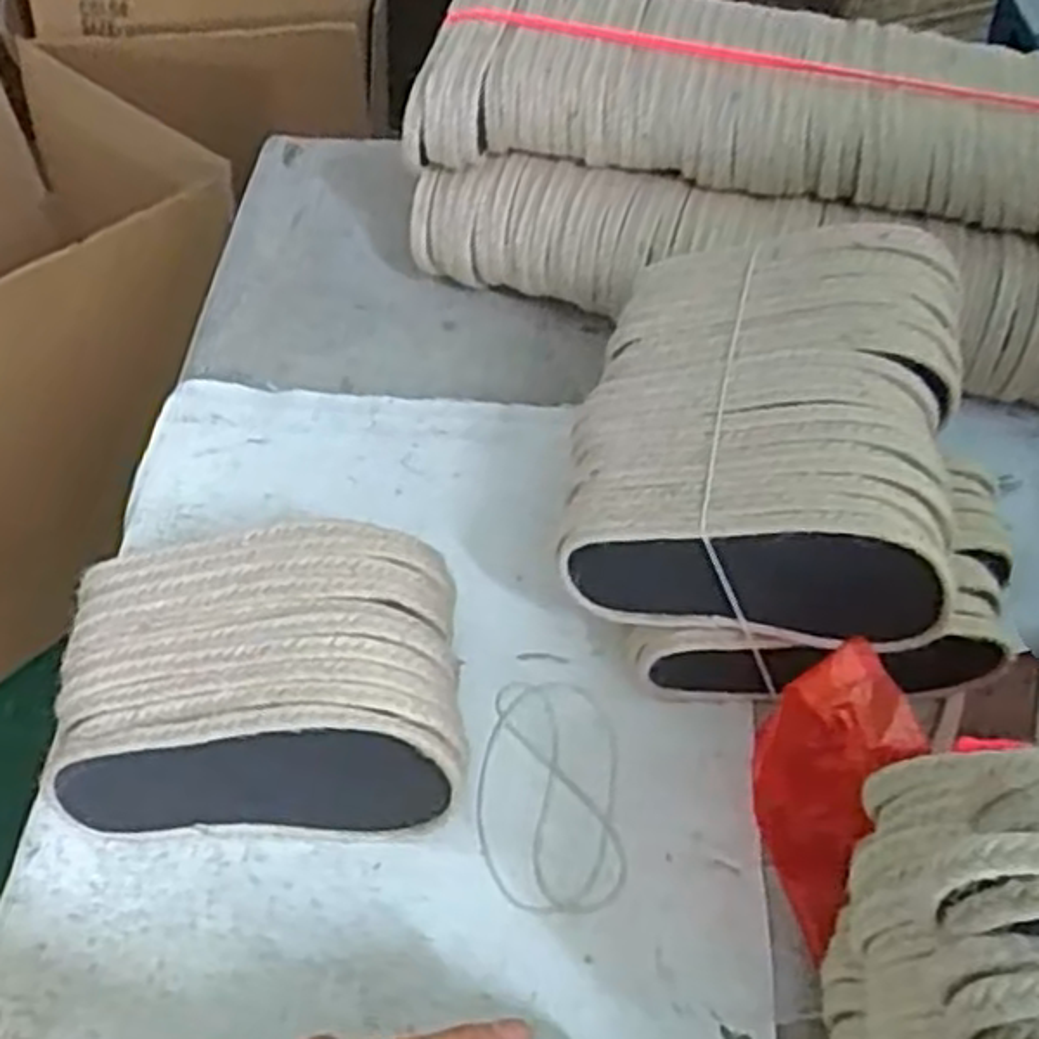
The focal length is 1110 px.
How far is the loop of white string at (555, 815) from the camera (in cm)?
49.6
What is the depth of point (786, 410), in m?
0.47
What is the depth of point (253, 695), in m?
0.46
